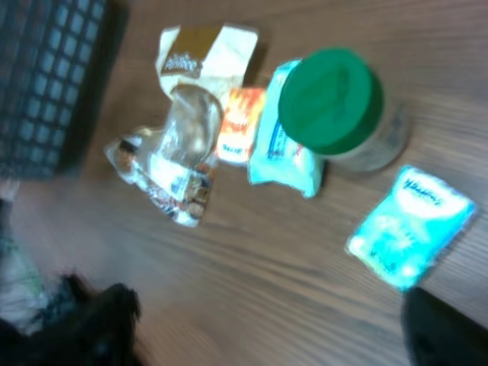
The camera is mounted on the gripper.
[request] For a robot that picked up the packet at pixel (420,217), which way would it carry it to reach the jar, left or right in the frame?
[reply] left
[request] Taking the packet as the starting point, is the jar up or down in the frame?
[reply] up
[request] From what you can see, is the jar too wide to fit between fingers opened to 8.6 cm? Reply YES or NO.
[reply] NO
